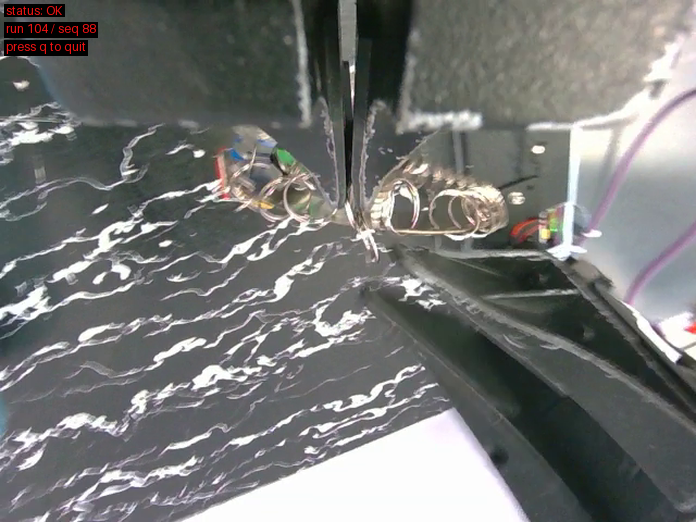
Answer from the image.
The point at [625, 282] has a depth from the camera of 59.7 centimetres.
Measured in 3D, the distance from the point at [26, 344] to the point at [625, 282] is 72.7 centimetres.
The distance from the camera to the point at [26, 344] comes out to 39.5 centimetres.
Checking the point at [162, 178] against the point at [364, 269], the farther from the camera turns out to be the point at [364, 269].
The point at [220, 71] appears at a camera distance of 3.2 centimetres.
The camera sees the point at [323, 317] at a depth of 47.8 centimetres.
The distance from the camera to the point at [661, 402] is 12.8 centimetres.
